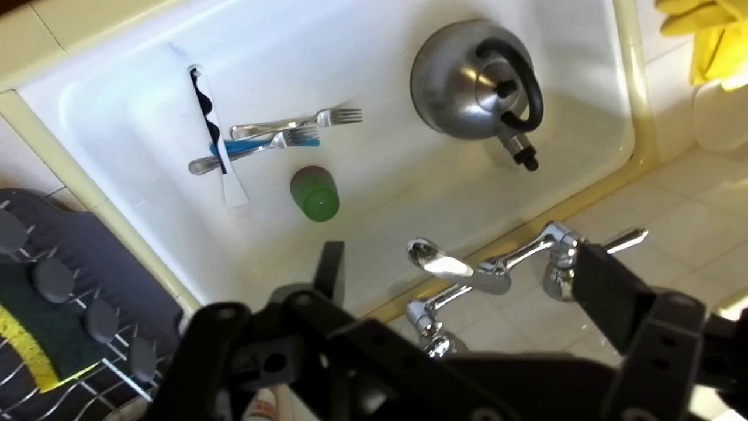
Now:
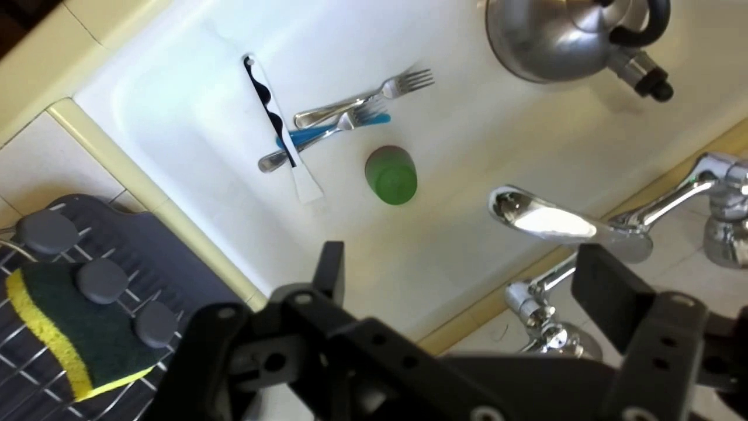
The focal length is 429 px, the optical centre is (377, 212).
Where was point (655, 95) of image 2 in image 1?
[526, 165]
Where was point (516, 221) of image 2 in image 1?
[425, 265]
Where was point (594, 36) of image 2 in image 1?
[489, 114]
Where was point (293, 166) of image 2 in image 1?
[224, 173]
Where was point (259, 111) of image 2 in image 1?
[198, 119]
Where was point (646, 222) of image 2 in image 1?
[508, 266]
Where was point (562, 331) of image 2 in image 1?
[446, 341]
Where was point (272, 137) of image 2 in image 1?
[207, 143]
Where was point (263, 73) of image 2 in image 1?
[207, 86]
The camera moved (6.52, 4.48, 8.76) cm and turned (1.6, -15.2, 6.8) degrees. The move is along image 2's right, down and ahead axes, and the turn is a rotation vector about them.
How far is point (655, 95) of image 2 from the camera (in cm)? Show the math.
In image 1: (526, 165)
Lens distortion: small
Without the rotation = (526, 165) rotated by (-1.6, 15.2, -6.8) degrees = (662, 144)
Disparity in y = 144 - 95 = 49 px
Pixels from centre = 144 - 212 = -68 px
Depth = (focal length * move down - pixels from centre * move ahead) / disparity = (429 * 4.48 - (-68) * 8.76) / 49 = (1921.92 - (-595.68)) / 49 = 2517.6 / 49 = 51.4 cm
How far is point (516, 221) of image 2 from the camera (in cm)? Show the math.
In image 1: (425, 265)
Lens distortion: small
Without the rotation = (425, 265) rotated by (-1.6, 15.2, -6.8) degrees = (554, 268)
Disparity in y = 268 - 221 = 47 px
Pixels from centre = 268 - 212 = 56 px
Depth = (focal length * move down - pixels from centre * move ahead) / disparity = (429 * 4.48 - 56 * 8.76) / 47 = (1921.92 - 490.56) / 47 = 1431.36 / 47 = 30.5 cm
